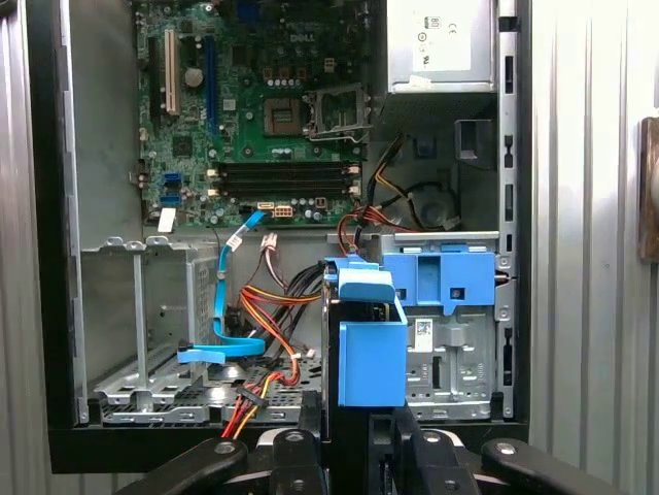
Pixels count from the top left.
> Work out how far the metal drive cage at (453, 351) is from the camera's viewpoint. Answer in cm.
30.6 centimeters
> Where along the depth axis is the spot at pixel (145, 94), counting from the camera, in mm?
438 millimeters
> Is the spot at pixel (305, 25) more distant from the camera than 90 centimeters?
No
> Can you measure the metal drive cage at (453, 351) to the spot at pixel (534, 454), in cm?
21.1 centimeters
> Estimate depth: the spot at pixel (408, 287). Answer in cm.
29.4 centimeters
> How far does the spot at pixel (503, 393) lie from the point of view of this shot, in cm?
29.9 centimeters
